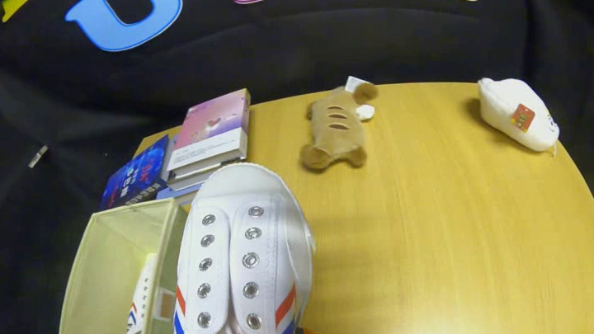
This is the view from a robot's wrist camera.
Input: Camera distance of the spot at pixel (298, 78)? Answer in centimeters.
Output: about 73.5 centimeters
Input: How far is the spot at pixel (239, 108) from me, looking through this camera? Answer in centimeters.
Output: about 57.2 centimeters
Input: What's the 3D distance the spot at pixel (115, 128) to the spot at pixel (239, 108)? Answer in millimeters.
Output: about 621 millimeters
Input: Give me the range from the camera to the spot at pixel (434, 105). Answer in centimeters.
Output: about 57.6 centimeters
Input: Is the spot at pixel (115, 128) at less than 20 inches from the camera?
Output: no
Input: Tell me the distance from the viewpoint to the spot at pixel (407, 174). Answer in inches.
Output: about 17.4 inches
